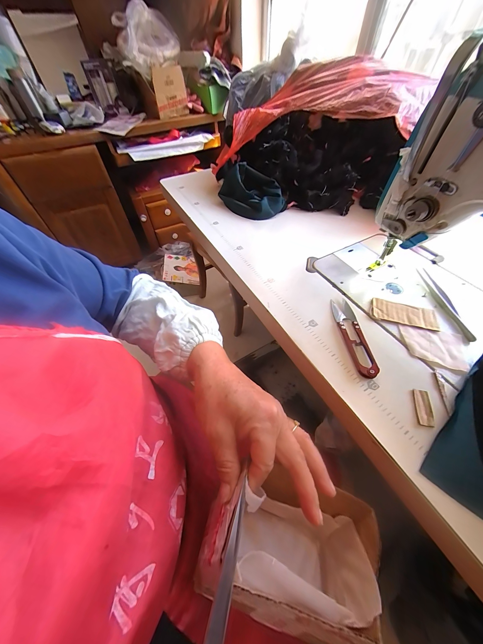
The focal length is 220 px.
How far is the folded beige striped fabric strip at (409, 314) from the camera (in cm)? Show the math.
Endpoints: (370, 308), (438, 322)
True span ≈ 9.4 cm
Apparent span = √((438 - 370)² + (322 - 308)²) = 69 px
Distance = focal length · true span / apparent span = 220 · 9.4 / 69 = 30.0 cm
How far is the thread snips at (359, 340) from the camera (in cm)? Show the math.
Endpoints: (334, 300), (371, 379)
True span ≈ 11.2 cm
Apparent span = √((371 - 334)² + (379 - 300)²) = 87 px
Distance = focal length · true span / apparent span = 220 · 11.2 / 87 = 28.3 cm
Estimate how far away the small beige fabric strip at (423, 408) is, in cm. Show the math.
Endpoints: (419, 390), (427, 427)
True span ≈ 3.9 cm
Apparent span = √((427 - 419)² + (427 - 390)²) = 38 px
Distance = focal length · true span / apparent span = 220 · 3.9 / 38 = 22.6 cm
